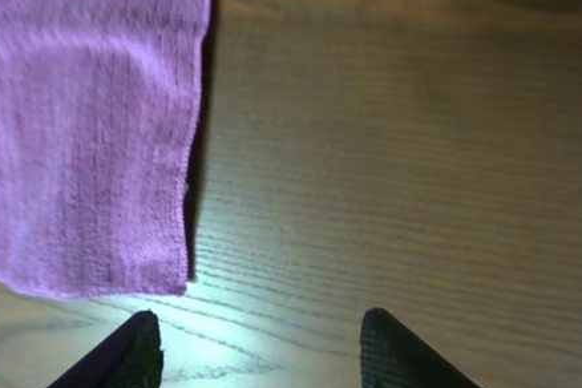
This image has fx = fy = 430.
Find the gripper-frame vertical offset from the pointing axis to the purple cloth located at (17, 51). up by 0.04 m
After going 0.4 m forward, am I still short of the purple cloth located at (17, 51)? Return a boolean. false
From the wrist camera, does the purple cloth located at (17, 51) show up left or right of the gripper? left
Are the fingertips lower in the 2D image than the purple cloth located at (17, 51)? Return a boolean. true
